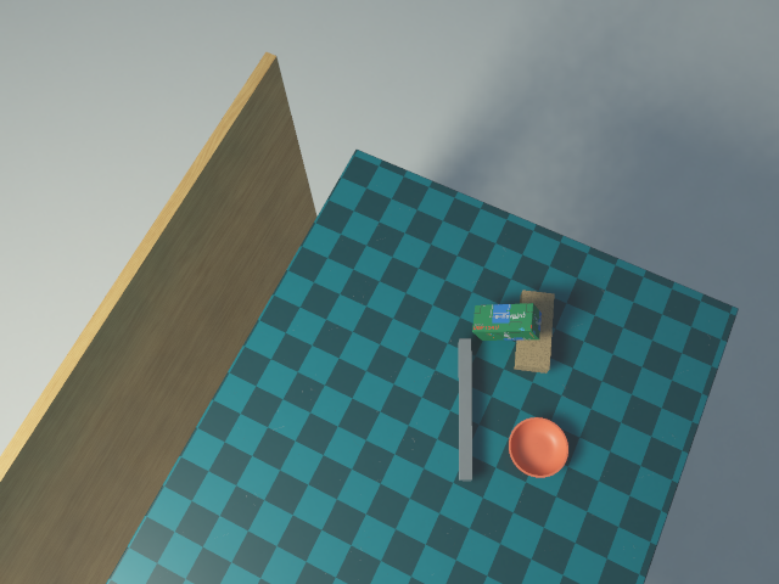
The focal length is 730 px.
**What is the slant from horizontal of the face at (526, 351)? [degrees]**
0°

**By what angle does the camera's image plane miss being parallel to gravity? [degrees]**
70°

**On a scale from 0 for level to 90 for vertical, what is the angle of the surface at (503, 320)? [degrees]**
26°

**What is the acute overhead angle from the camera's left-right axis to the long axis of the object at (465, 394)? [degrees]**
88°

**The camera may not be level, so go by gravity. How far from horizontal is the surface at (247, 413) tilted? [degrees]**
0°

